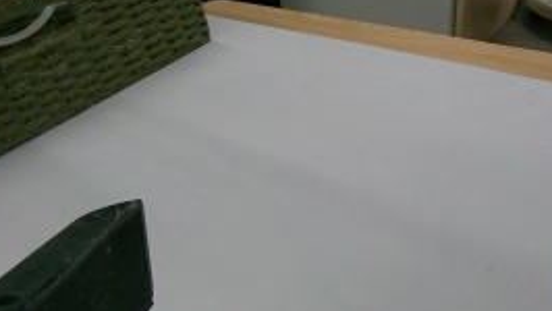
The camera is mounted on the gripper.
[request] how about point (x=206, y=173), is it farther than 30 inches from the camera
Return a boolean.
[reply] False
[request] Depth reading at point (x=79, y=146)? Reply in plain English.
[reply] Roughly 16.9 inches.
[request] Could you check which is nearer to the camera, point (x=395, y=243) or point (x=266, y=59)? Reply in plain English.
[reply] Point (x=395, y=243).
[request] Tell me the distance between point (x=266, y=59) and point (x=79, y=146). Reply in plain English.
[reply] Around 8.3 inches.
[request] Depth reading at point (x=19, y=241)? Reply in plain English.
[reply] Point (x=19, y=241) sits about 13.3 inches away.
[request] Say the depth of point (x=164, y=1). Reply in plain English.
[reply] I'd estimate 20.4 inches.
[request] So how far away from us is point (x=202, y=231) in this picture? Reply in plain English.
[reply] It's about 12.3 inches away.
